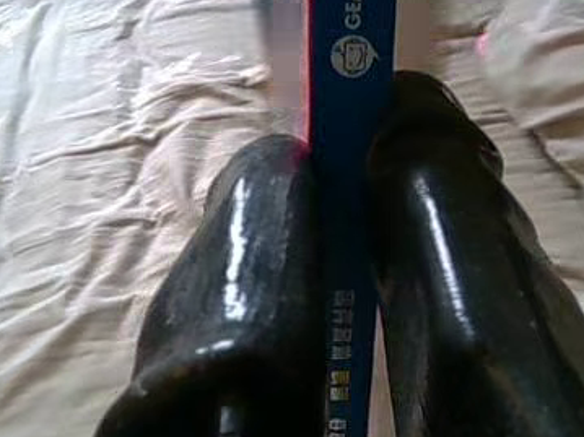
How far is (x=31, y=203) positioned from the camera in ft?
2.243

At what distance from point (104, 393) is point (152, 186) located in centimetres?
24.3

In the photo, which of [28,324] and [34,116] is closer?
[28,324]

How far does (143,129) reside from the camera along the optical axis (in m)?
0.751

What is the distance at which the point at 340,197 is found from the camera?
8.3 cm

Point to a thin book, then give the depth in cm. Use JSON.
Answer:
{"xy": [352, 41], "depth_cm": 7.3}

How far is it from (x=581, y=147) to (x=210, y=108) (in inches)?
16.27

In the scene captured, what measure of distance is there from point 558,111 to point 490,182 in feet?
1.821

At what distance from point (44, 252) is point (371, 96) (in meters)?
0.607

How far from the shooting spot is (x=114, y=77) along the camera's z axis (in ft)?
2.746

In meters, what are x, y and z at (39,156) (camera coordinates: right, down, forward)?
(-0.284, -0.069, 0.741)

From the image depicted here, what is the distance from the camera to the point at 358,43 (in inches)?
2.86

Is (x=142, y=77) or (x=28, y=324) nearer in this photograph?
(x=28, y=324)

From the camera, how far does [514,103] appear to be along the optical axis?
0.634 m

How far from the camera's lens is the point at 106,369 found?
0.521m

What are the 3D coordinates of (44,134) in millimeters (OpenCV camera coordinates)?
(-290, -99, 772)

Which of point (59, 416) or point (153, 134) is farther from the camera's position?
point (153, 134)

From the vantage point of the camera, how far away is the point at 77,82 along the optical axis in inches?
33.04
